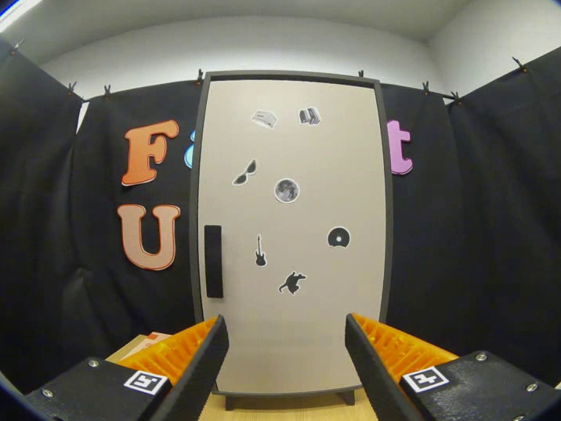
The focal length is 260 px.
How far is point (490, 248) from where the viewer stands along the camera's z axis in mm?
738

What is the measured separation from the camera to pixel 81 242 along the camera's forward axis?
83.9 cm

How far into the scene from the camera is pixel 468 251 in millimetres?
852

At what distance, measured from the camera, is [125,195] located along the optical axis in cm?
87.6

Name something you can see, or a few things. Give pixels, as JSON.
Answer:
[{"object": "handle", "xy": [212, 261]}, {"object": "shoe cabinet door", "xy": [290, 234]}]

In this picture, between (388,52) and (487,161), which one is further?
(388,52)

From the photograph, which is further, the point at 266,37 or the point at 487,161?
the point at 266,37

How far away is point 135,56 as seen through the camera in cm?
111.1

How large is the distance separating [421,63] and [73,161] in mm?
2066

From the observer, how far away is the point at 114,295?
2.761 feet

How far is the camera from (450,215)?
0.889 meters

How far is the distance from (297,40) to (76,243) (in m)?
1.658

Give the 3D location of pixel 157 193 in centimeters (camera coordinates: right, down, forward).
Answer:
(-45.5, -7.4, 87.6)

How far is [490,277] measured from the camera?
713 millimetres

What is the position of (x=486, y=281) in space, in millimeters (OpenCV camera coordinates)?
(805, 317, 732)

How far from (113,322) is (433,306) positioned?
4.435ft

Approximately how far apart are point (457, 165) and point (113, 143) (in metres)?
1.479
